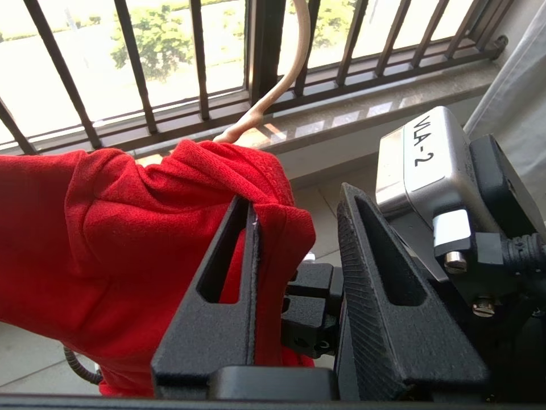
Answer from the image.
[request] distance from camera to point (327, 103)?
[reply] Approximately 104.2 centimeters
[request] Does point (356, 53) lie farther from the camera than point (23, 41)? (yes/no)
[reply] Yes
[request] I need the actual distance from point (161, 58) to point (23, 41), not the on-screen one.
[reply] Approximately 24.4 centimeters
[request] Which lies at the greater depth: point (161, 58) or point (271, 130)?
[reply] Point (271, 130)
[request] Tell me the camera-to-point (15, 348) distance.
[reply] Approximately 88.3 centimeters
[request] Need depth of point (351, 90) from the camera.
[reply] Approximately 103.4 centimeters
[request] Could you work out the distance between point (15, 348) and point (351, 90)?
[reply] Approximately 109.2 centimeters
